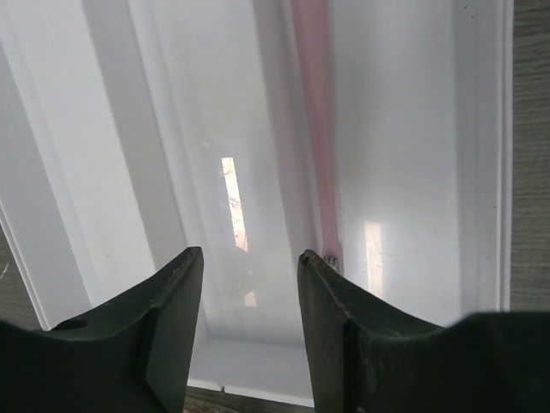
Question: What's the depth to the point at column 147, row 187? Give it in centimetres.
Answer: 22.0 cm or so.

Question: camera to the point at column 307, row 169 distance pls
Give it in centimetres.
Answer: It's roughly 18.8 cm from the lens.

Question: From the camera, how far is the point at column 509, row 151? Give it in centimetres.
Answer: Somewhere near 15.8 cm.

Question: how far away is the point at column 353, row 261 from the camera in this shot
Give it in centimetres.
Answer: It's 19.6 cm away.

